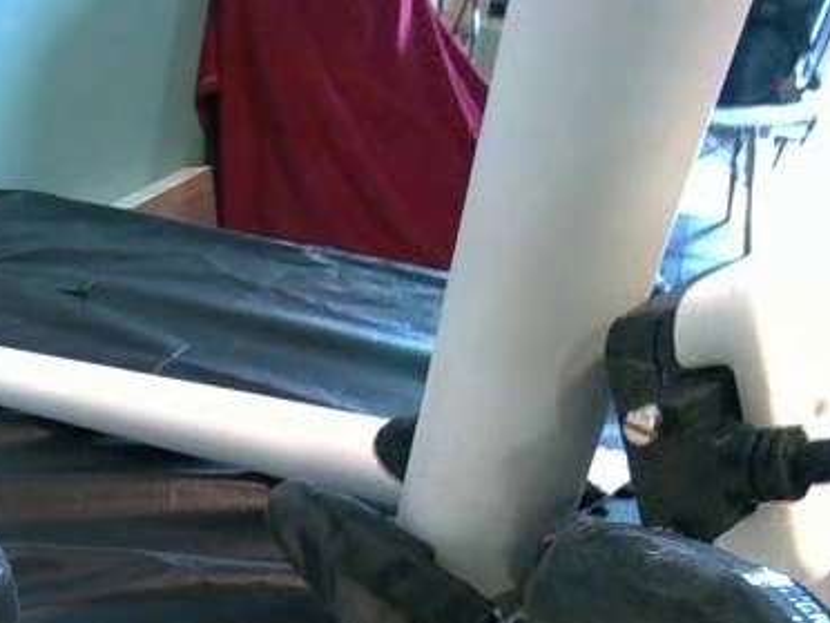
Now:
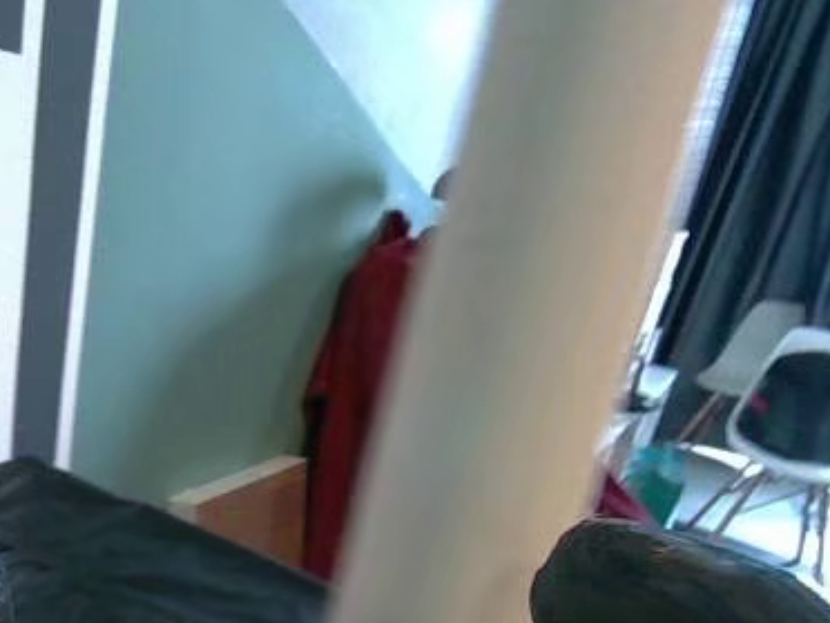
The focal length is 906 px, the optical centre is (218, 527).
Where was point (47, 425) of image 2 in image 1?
out of view
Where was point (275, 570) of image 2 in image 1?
[176, 227]
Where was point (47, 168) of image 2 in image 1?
out of view
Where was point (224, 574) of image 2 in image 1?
[127, 242]
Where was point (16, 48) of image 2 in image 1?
out of view
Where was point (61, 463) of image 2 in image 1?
out of view
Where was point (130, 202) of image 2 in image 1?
out of view
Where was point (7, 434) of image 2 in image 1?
out of view
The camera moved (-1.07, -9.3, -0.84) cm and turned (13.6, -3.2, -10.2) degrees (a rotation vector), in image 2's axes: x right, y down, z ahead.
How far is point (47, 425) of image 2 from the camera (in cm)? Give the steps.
In image 1: out of view, so can't triangulate
Estimated depth: about 90.0 cm
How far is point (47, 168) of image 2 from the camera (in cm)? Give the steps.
In image 1: out of view, so can't triangulate
Estimated depth: about 79.6 cm
